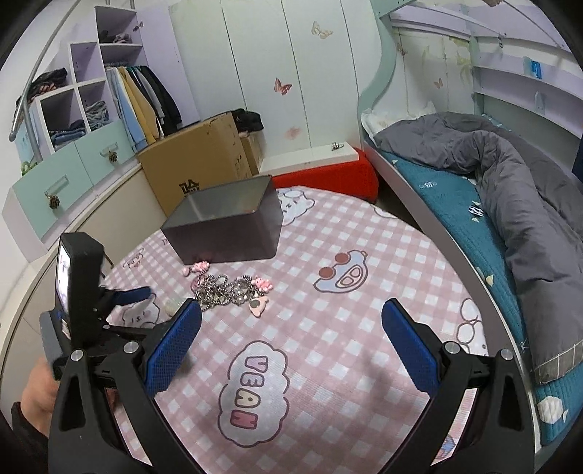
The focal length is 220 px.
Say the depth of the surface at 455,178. 81.2 cm
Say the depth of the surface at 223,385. 16.0 cm
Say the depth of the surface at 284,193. 38.0 cm
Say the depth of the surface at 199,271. 28.2 cm
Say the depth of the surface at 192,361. 18.3 cm
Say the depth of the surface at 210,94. 128.0 cm
